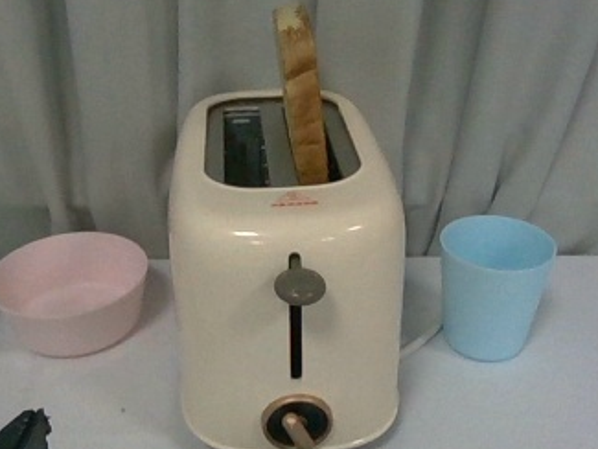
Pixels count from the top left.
### A person stands in front of the camera, facing it. Which of their hands, left or right, is nearer to the blue cup @ (475, 315)?
left

### Hit the blue cup @ (475, 315) from its left side, as seen in the image: would it move toward the picture's middle?
no

